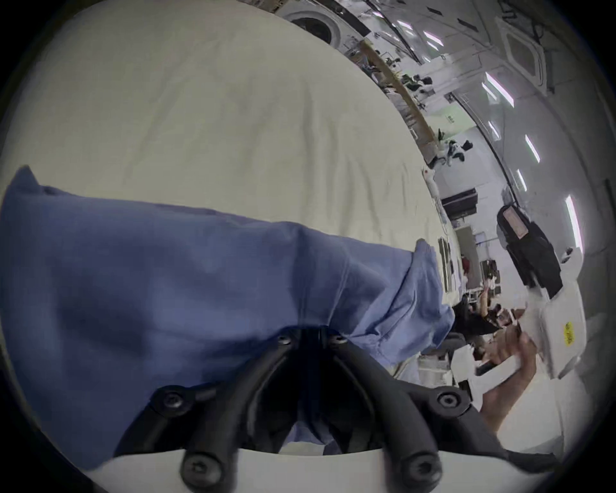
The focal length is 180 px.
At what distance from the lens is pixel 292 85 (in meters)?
0.151

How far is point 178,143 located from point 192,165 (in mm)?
18

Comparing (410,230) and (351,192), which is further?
(410,230)

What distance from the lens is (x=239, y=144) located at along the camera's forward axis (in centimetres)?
9.9

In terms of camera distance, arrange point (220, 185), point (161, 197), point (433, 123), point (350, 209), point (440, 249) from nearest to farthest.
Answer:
point (161, 197)
point (220, 185)
point (350, 209)
point (440, 249)
point (433, 123)

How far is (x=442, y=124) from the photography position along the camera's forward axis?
3.244 m

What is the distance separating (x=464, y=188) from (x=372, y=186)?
5.154m

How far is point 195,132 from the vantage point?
8.0 centimetres

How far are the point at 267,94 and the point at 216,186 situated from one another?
0.111 m

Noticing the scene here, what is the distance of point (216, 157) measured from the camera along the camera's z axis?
0.087 metres

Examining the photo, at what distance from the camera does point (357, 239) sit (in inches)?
6.50

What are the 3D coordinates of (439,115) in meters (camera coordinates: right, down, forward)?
(3.622, -3.633, 3.291)

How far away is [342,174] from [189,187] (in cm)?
13.5

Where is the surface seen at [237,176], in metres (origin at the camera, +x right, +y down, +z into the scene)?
(-0.041, -0.041, 0.095)

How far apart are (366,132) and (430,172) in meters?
0.474

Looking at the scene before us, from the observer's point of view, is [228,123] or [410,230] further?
[410,230]

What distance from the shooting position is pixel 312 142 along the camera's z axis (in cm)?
14.7

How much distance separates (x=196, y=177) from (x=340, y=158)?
14.1 cm

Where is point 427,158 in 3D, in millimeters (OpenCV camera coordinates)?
(2764, -2050, 3341)

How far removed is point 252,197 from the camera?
0.100m

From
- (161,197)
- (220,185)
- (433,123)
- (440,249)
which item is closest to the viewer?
(161,197)

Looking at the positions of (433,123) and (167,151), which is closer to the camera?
(167,151)

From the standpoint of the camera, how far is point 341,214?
0.502ft
